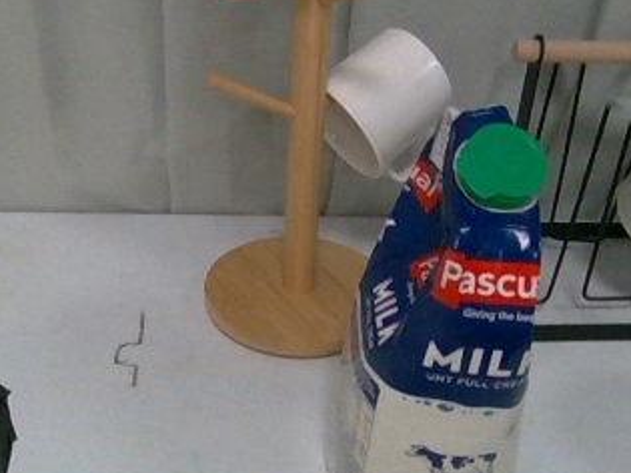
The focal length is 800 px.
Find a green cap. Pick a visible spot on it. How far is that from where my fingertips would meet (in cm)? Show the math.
Where the fingertips would meet: pixel (320, 395), depth ~ 10.2 cm
Green cap: pixel (501, 165), depth ~ 27.9 cm
Forward = object depth - fingertip depth = 27.9 - 10.2 = 17.7 cm
Right of the fingertips ~ 7.9 cm
Down from the fingertips ~ -4.3 cm
Straight-line distance = sqrt(forward**2 + right**2 + down**2) = sqrt(17.7**2 + 7.9**2 + (-4.3)**2) = 19.9 cm
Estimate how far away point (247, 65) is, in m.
0.541
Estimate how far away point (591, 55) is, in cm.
47.4
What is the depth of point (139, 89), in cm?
56.0
